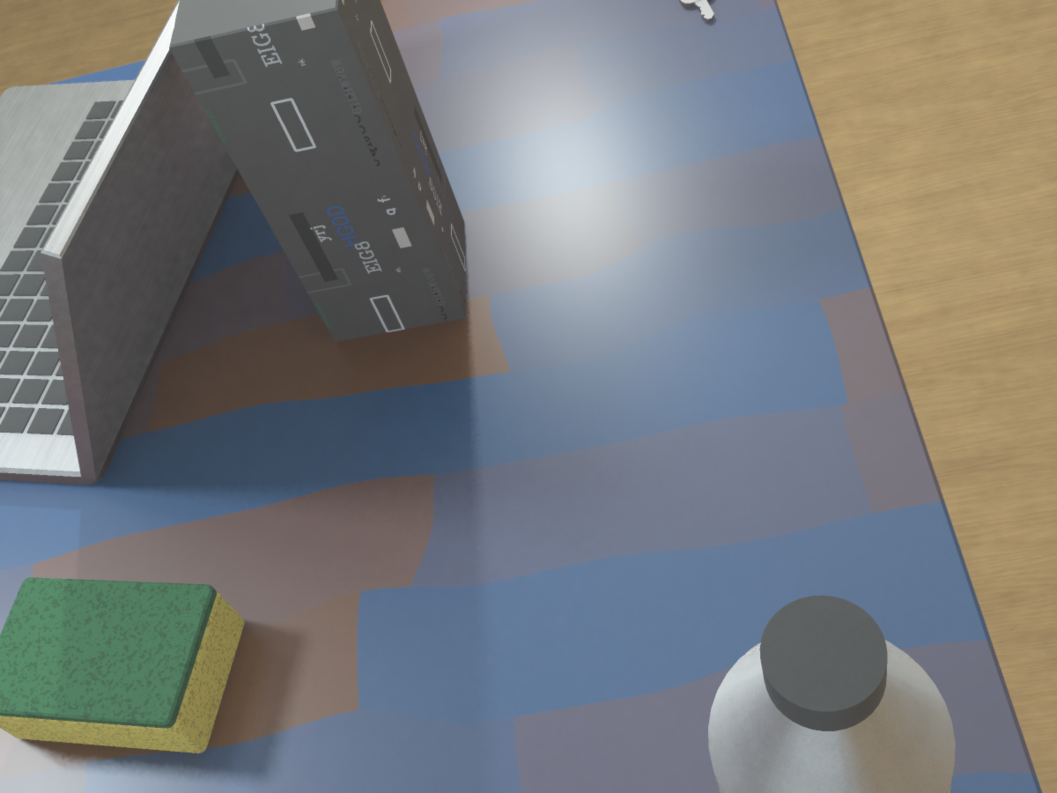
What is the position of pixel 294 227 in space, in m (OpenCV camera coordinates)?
(-0.112, -0.081, 0.575)

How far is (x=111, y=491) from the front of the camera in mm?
619

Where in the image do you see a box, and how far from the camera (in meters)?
(332, 154), 0.539 meters

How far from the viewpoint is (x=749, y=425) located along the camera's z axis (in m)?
0.556

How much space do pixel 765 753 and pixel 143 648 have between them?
30.5 centimetres

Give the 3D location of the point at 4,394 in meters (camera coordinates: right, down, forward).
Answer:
(-0.288, -0.001, 0.660)

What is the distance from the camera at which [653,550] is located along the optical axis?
53.0 centimetres

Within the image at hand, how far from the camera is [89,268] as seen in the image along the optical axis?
0.497 metres

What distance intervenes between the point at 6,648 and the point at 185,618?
0.085 m

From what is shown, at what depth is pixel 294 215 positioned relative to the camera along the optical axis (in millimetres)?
568

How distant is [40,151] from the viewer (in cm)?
78.7

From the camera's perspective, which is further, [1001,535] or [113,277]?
[1001,535]

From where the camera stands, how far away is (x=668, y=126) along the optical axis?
26.99 inches

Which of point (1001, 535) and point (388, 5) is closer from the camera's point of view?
point (388, 5)

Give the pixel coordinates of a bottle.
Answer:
(829, 710)

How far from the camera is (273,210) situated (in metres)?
0.565

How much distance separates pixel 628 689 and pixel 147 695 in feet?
0.658

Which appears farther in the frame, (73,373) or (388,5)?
(388,5)

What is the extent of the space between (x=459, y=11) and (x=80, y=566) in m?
0.432
